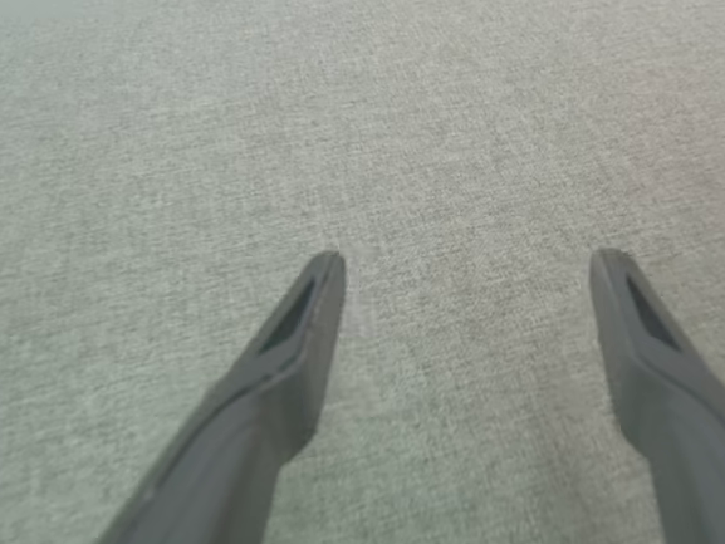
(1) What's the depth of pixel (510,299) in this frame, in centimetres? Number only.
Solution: 14.8
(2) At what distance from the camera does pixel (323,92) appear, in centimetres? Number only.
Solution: 21.3
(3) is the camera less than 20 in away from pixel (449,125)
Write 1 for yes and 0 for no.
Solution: 1
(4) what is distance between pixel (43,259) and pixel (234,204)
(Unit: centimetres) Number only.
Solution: 5.1
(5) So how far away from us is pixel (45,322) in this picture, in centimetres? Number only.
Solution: 15.9
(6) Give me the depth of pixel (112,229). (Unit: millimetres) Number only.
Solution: 177
